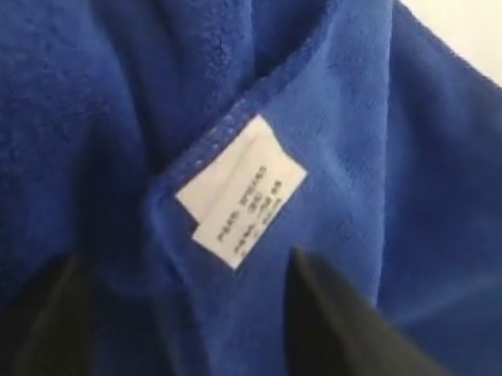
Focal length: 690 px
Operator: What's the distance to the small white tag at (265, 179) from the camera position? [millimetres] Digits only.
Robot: 150
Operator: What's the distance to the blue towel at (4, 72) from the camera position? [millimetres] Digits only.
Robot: 125
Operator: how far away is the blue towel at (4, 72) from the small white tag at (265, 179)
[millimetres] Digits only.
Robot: 60
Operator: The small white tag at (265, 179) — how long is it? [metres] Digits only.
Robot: 0.03
